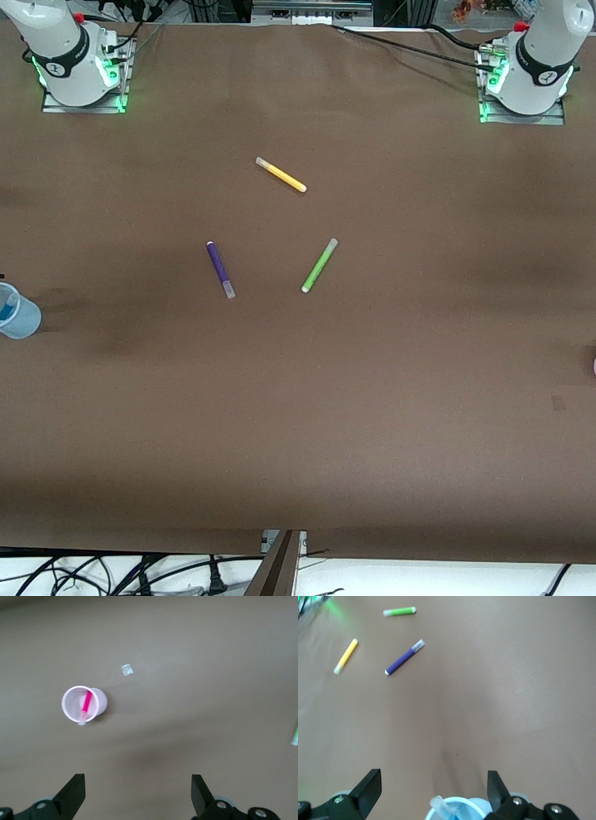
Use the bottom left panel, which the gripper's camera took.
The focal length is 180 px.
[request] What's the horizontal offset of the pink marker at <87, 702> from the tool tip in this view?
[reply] It's 15.0 centimetres to the left.
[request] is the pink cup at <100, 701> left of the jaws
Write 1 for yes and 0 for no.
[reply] 1
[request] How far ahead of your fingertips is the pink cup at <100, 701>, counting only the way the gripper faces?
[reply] Approx. 30.7 centimetres.
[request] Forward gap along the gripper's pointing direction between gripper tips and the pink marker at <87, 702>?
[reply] Looks like 29.8 centimetres.
